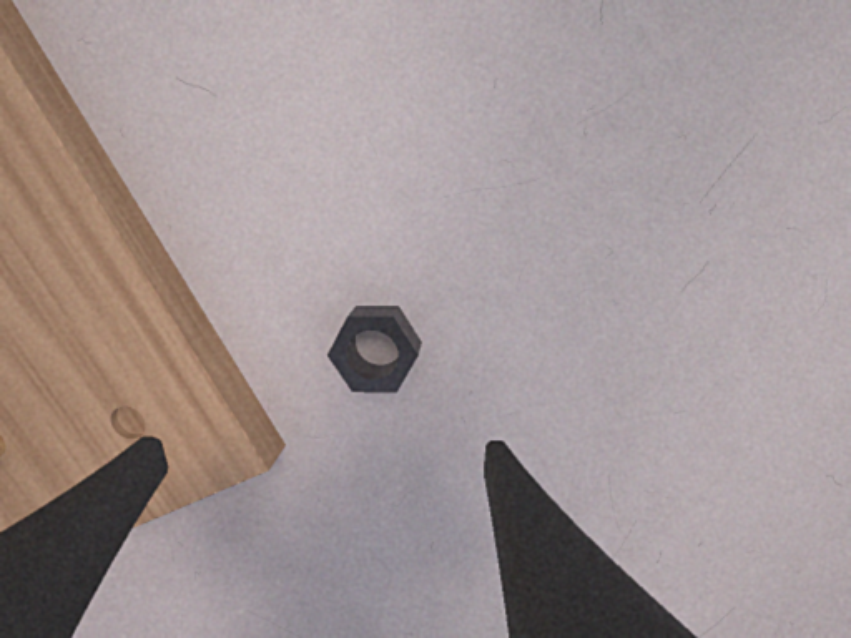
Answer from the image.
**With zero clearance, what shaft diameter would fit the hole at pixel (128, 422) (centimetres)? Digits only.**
1.2

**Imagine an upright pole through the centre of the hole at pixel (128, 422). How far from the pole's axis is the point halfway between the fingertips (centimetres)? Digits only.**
8.9

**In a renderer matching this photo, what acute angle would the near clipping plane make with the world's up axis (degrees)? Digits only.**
73

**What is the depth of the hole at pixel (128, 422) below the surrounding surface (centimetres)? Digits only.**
0.3

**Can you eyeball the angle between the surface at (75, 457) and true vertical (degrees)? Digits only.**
90

